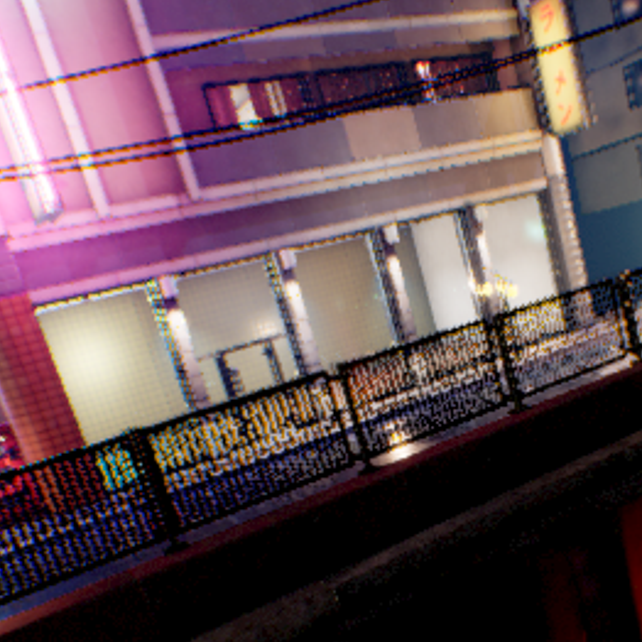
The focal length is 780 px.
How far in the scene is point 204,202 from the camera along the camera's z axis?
18.9 meters

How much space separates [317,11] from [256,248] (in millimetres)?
5784

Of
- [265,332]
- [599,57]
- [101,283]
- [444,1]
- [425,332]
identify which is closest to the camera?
[101,283]

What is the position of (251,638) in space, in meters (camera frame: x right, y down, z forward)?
(-0.67, 3.10, 7.43)

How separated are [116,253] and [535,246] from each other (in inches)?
484

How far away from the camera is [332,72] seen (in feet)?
72.2

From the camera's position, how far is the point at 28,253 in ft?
57.6

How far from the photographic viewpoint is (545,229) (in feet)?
76.7

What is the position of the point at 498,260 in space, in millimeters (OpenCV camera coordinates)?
(5935, -1853, 25827)

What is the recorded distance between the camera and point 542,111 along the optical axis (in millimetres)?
22626

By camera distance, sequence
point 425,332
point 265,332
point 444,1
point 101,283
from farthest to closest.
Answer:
point 425,332
point 265,332
point 444,1
point 101,283

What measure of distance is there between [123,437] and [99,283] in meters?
10.3

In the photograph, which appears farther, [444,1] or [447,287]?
[447,287]

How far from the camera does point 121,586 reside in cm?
742

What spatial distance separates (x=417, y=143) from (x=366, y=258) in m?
8.19

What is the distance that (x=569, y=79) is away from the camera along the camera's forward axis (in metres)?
21.3

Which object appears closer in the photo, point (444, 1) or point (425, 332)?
point (444, 1)

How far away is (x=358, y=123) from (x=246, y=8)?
3396mm

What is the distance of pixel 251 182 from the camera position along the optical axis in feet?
63.4

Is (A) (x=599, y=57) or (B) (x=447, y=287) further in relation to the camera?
(A) (x=599, y=57)

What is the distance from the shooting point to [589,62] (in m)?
33.8

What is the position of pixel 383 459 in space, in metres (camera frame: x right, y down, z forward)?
(1.24, 2.69, 14.79)

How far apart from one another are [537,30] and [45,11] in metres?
11.9
